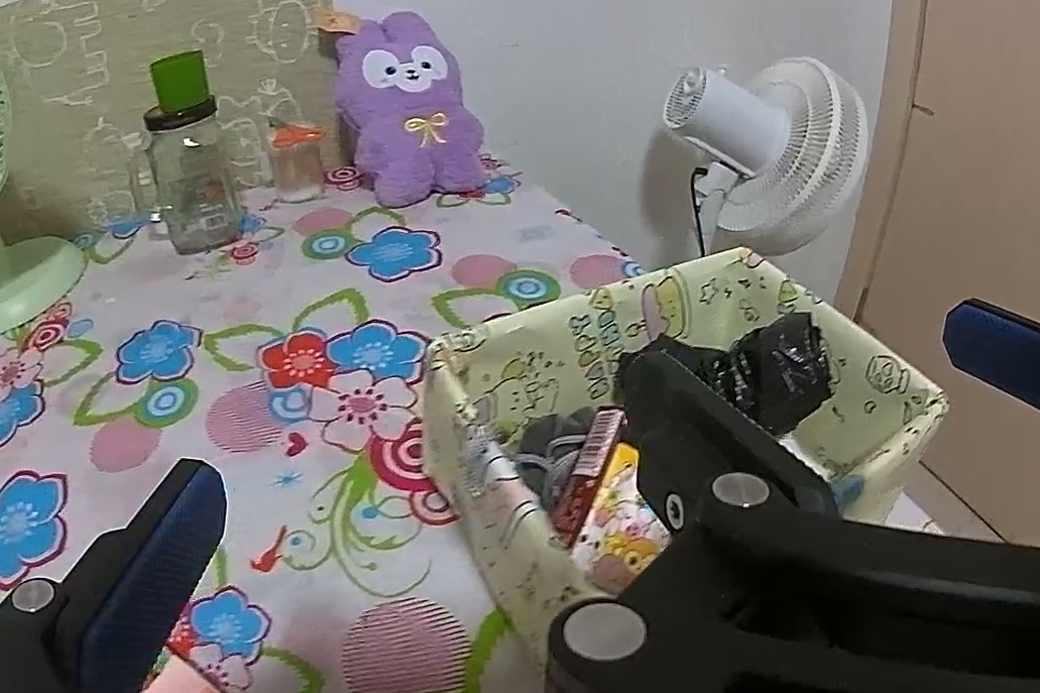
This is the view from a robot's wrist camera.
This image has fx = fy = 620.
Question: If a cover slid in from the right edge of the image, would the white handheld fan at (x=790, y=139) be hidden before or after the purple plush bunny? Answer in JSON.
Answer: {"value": "before"}

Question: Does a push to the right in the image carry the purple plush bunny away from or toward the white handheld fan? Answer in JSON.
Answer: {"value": "toward"}

